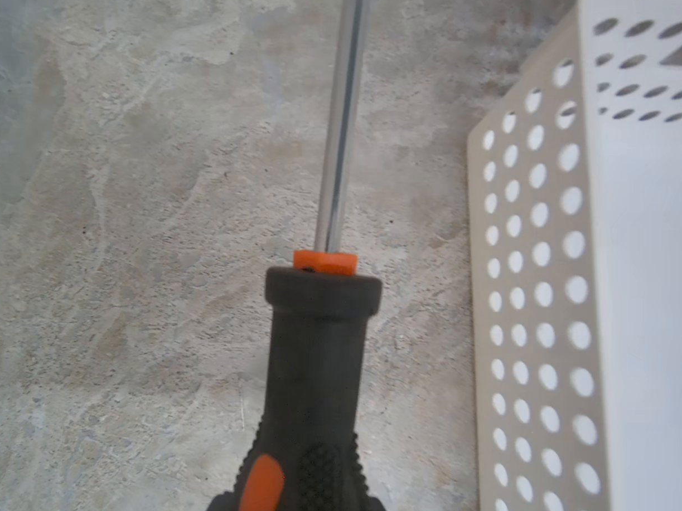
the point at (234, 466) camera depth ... 17 centimetres
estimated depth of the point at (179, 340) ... 17 centimetres
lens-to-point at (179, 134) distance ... 19 centimetres
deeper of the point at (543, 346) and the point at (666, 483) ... the point at (666, 483)
